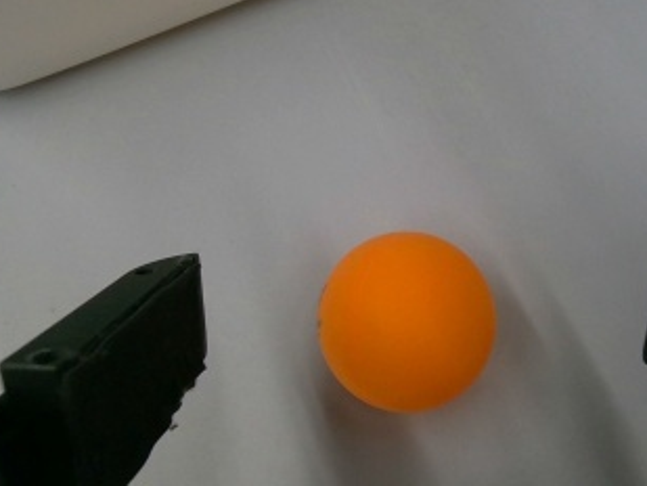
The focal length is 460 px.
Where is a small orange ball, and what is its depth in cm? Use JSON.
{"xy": [407, 321], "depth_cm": 9.1}
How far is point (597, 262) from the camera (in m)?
0.128
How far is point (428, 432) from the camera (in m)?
0.114
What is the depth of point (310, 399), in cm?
11.9
